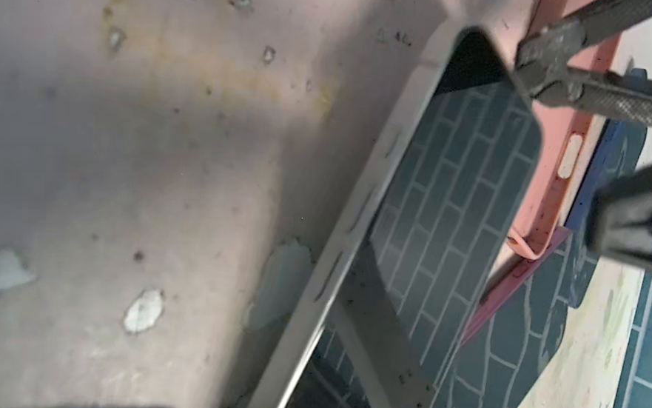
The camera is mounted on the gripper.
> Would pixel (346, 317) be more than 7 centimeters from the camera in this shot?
yes
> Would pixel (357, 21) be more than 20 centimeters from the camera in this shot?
no
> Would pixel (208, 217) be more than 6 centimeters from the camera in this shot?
yes
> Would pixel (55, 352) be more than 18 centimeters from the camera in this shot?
no
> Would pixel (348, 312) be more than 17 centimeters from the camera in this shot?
no
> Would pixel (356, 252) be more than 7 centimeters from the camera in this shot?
yes
